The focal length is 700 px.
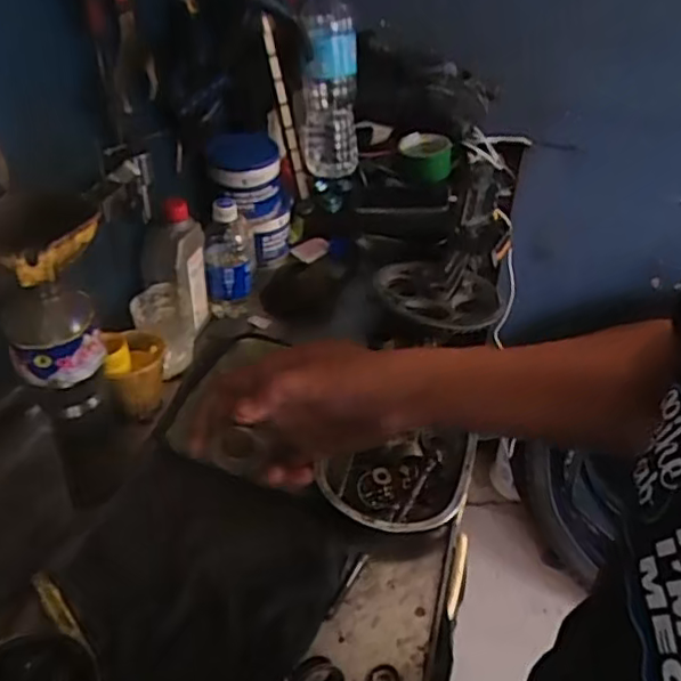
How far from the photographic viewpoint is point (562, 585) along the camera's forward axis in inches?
59.29

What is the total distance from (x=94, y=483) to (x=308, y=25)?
748 mm

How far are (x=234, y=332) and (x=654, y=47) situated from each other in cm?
96.4

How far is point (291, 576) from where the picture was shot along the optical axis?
0.651 m

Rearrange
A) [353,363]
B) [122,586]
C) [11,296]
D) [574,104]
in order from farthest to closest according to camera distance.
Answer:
[574,104], [122,586], [11,296], [353,363]

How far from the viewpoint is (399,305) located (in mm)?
925

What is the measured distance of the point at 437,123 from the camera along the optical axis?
127.1cm

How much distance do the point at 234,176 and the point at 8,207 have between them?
41.5 centimetres

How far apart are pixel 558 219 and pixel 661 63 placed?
0.335m

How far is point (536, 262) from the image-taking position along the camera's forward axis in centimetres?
145.3

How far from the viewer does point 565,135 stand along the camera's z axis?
1.325m

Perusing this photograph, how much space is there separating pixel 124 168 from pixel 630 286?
3.709ft

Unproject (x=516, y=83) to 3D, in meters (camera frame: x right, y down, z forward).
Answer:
(0.328, -0.479, 1.302)

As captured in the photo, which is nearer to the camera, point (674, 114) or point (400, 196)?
point (400, 196)

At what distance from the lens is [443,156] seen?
46.60 inches

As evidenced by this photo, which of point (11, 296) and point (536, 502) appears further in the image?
point (536, 502)

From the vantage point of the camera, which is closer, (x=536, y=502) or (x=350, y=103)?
(x=350, y=103)

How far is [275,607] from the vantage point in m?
0.620

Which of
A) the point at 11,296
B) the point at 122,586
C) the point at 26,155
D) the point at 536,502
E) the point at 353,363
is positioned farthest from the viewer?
the point at 536,502

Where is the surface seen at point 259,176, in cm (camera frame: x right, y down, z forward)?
(-11.1, -22.5, 94.9)

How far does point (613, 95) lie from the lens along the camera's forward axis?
1.310 m

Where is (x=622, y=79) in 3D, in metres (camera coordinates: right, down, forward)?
(0.524, -0.486, 1.301)
